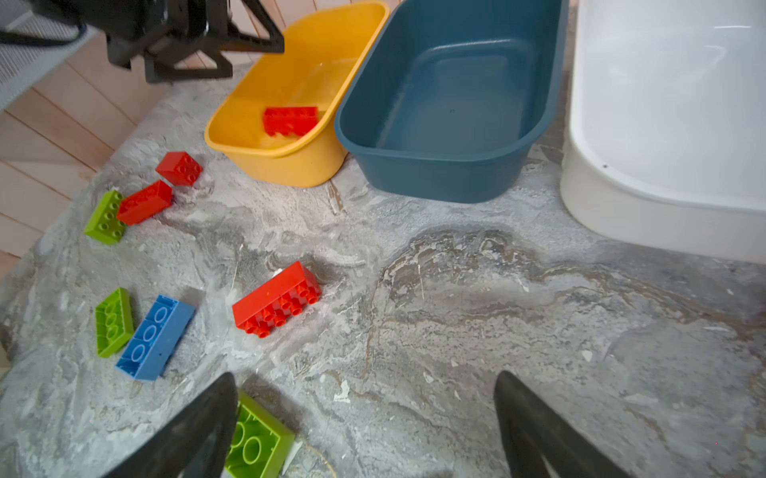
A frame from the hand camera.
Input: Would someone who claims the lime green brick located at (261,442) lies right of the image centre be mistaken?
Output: Yes
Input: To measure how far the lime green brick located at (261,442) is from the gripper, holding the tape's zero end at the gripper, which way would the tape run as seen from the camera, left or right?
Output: Left
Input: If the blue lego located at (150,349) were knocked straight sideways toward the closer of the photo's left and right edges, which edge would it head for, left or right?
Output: Left
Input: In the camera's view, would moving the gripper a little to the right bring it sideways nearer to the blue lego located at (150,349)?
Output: No
